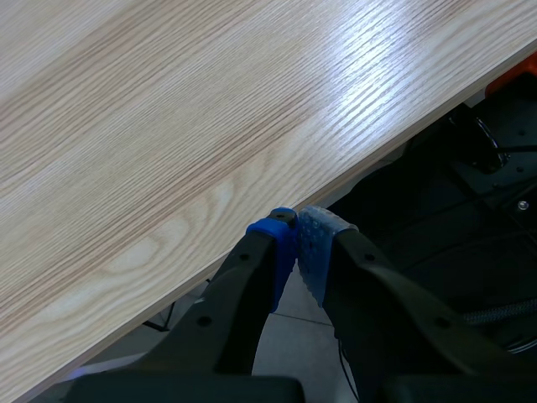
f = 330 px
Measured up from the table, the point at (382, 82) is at 0 millimetres.
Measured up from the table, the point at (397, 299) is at 80 millimetres.
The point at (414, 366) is 82 millimetres above the table.
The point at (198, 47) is 0 millimetres above the table.
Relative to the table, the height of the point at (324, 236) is 55 millimetres.
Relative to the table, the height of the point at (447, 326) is 83 millimetres.
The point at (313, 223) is 52 millimetres above the table.
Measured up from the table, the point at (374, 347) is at 69 millimetres.
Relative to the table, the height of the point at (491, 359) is 90 millimetres.
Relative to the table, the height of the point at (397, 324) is 79 millimetres.
